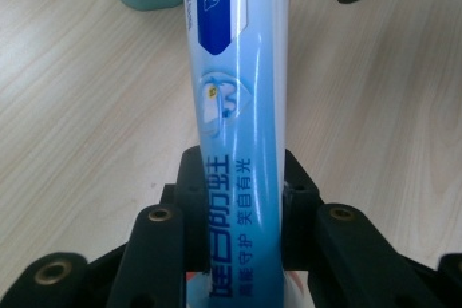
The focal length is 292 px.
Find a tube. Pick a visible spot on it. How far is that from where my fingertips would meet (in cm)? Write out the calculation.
Where the fingertips would meet: pixel (231, 169), depth ≈ 11.4 cm
Tube: pixel (244, 124), depth ≈ 7.4 cm
Ahead = object depth - fingertip depth = 7.4 - 11.4 = -4.0 cm
Right of the fingertips ≈ 0.0 cm
Down from the fingertips ≈ -1.4 cm
Distance = sqrt(ahead^2 + right^2 + down^2) = sqrt((-4.0)^2 + 0.0^2 + (-1.4)^2) = 4.2 cm
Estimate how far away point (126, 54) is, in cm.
23.1
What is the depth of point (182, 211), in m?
0.079
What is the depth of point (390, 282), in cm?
5.1
